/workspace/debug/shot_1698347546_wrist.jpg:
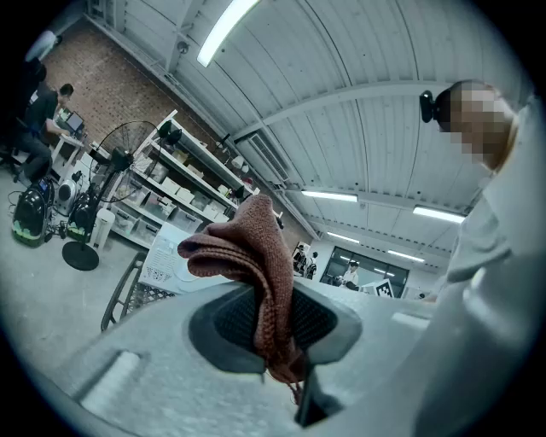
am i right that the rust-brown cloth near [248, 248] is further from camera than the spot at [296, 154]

nope

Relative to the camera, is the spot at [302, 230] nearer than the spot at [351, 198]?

nope

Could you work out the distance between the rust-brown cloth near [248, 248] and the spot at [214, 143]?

about 2.99 m

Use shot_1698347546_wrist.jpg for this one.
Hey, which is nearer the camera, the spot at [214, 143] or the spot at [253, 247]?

the spot at [253, 247]

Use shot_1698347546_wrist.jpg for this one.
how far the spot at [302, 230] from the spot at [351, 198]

about 2.97 m

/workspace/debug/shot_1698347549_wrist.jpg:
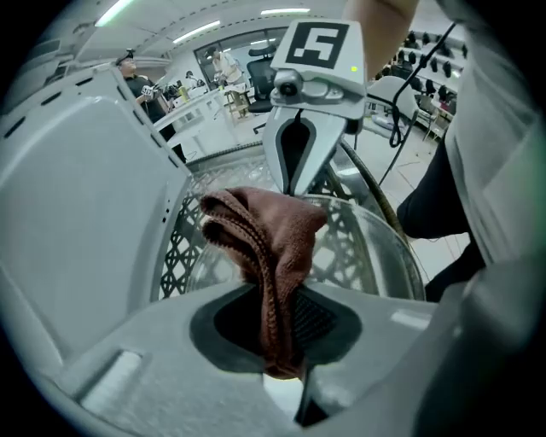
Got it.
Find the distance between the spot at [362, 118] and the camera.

about 0.10 m

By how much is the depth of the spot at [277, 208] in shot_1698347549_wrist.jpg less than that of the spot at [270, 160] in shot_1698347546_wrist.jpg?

2.48 m

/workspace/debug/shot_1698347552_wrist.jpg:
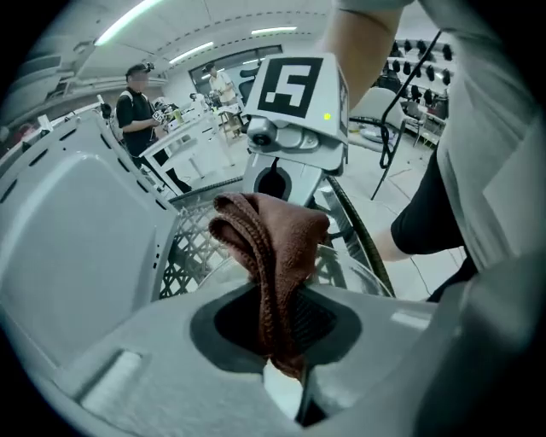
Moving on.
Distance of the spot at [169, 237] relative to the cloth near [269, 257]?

about 0.21 m

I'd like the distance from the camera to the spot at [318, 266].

about 0.15 m

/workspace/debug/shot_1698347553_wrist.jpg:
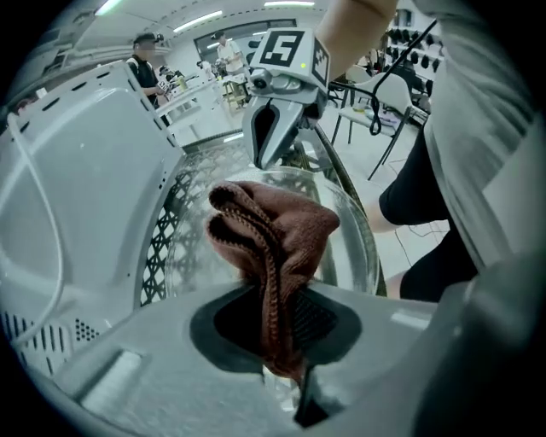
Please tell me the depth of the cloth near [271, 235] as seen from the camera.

about 0.09 m

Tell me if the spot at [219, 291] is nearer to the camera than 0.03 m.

nope

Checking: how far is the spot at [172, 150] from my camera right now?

about 0.21 m

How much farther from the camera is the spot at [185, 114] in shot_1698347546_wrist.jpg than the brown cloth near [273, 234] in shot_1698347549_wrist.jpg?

1.68 m

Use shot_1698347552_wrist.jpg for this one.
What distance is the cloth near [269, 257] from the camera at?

about 0.09 m

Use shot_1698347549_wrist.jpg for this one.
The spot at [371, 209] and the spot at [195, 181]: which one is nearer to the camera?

the spot at [371, 209]

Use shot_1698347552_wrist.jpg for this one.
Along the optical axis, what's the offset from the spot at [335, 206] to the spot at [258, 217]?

about -0.10 m

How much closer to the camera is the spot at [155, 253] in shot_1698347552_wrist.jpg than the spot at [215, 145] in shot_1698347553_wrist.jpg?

0.14 m

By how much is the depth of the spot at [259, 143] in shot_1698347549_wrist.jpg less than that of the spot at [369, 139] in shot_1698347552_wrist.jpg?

0.43 m

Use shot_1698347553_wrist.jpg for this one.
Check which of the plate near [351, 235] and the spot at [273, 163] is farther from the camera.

the spot at [273, 163]

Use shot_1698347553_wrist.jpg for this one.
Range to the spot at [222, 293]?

about 0.07 m

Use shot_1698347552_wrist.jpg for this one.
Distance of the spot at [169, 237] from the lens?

about 0.19 m

